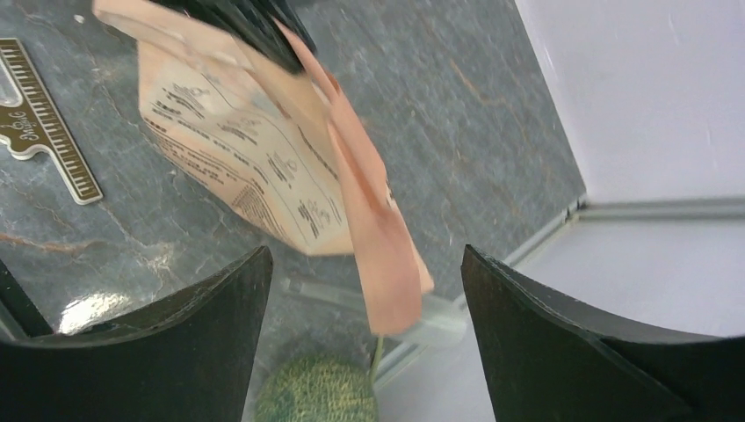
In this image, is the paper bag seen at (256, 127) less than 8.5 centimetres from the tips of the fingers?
No
